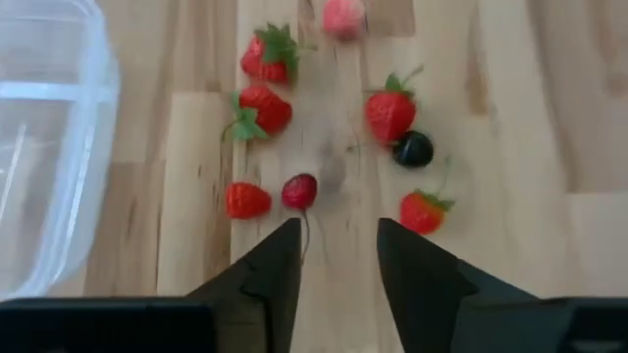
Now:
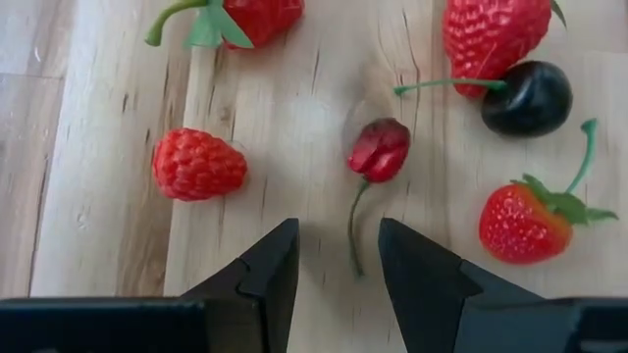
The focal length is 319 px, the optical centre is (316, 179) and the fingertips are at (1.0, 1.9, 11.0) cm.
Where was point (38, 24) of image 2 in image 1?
[149, 132]
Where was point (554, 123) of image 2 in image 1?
[427, 160]
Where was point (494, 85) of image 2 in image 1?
[394, 144]
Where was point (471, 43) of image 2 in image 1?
[378, 125]
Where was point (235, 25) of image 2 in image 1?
[259, 129]
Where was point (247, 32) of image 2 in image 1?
[265, 131]
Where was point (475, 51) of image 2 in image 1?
[381, 128]
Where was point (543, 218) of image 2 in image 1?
[427, 209]
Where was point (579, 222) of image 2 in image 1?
[446, 209]
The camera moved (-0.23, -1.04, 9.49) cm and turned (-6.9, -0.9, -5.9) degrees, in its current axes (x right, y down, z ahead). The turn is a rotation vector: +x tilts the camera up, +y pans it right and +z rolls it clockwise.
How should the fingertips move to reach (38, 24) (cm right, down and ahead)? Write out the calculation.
Same point in image 1: (149, 132)
Lens distortion: small
With the camera's turn undone = (149, 132) rotated by (6.9, 0.9, 5.9) degrees = (158, 75)
Shift in x = 158 - 38 = 120 px
Pixels from centre = 158 - 316 = -158 px
Depth = (focal length * move right - pixels from centre * move ahead) / shift = (319 * (-0.23) - (-158) * 9.49) / 120 = (-73.37 - (-1499.42)) / 120 = 1426.05 / 120 = 11.9 cm
Right of the camera ~ -10.5 cm
Down from the camera ~ -5.9 cm
From the fingertips = (right, down, depth) - fingertips = (-10.5, -5.9, 11.9) - (1.0, 1.9, 11.0) = (-11.5, -7.8, 0.9) cm
Is that point where the fingertips would close? no
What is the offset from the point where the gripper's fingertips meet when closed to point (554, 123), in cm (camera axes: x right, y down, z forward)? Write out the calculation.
Same point in image 1: (427, 160)
Lens distortion: small
With the camera's turn undone = (427, 160) rotated by (6.9, 0.9, 5.9) degrees = (437, 133)
Shift in x = 437 - 554 = -117 px
Pixels from centre = 437 - 316 = 121 px
Depth = (focal length * move right - pixels from centre * move ahead) / shift = (319 * (-0.23) - 121 * 9.49) / (-117) = (-73.37 - 1148.29) / (-117) = -1221.66 / (-117) = 10.4 cm
Right of the camera ~ 7.9 cm
Down from the camera ~ -1.9 cm
From the fingertips = (right, down, depth) - fingertips = (7.9, -1.9, 10.4) - (1.0, 1.9, 11.0) = (6.9, -3.8, -0.6) cm
Is that point where the fingertips would close? no
